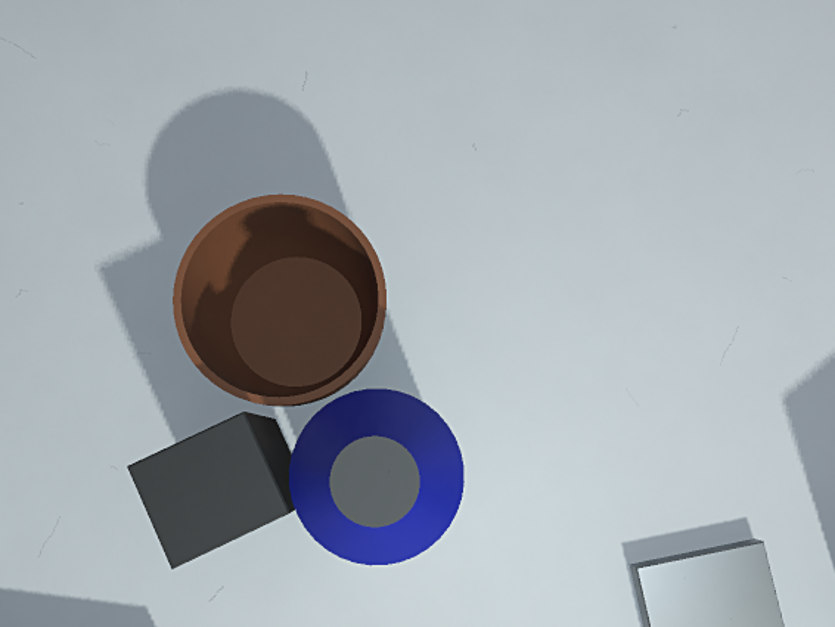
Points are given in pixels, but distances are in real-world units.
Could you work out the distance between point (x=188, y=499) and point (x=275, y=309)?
13.9 centimetres
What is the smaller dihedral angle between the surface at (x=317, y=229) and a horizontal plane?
84°
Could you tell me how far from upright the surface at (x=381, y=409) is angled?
32°
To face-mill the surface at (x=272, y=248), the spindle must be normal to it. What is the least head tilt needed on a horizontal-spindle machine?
15°
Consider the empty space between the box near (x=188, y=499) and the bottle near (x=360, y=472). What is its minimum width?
0.4 centimetres
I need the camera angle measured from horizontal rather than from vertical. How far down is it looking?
81°
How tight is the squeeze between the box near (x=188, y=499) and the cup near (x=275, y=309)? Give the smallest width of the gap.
0.5 centimetres
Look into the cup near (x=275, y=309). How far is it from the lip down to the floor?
7.1 centimetres
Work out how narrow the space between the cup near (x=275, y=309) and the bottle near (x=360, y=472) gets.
0.7 centimetres
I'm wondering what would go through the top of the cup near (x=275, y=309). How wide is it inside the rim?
9.0 centimetres
